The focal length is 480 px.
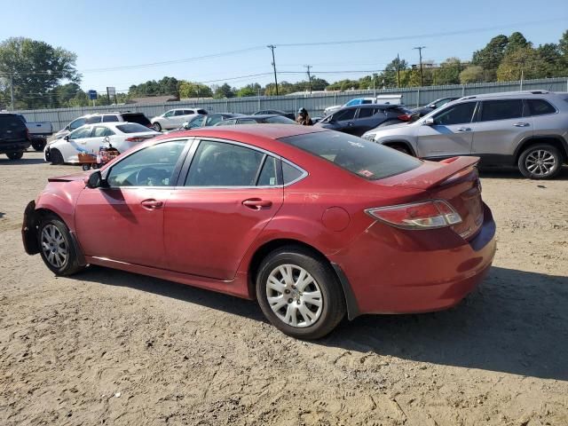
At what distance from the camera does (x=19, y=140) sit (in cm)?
1952

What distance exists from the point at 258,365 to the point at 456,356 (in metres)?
1.37

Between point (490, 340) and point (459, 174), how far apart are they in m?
1.24

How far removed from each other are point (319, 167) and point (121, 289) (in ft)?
8.39

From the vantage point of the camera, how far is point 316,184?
3475 mm

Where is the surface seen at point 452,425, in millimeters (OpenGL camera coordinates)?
(916, -1157, -2627)

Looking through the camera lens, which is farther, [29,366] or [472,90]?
[472,90]

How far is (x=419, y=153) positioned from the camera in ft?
34.6

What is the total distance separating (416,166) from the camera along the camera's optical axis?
4035 millimetres

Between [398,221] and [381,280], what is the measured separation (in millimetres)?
413

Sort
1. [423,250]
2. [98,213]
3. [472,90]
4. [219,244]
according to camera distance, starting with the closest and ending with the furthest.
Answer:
1. [423,250]
2. [219,244]
3. [98,213]
4. [472,90]

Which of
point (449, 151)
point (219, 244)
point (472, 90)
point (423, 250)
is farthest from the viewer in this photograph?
point (472, 90)

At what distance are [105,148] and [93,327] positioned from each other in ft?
32.7

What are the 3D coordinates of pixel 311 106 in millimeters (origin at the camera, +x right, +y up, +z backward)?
(2170, 8231, -37438)

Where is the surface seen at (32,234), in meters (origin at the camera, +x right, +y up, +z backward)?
(-2.83, -0.24, -5.42)

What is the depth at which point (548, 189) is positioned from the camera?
28.3ft

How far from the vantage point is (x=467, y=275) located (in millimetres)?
3295

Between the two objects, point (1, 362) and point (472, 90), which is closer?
point (1, 362)

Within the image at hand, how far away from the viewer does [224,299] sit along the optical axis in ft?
14.8

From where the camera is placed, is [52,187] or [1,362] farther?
[52,187]

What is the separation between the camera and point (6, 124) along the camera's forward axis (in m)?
19.0

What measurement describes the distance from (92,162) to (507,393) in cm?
1359

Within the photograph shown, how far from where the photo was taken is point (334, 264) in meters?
3.32
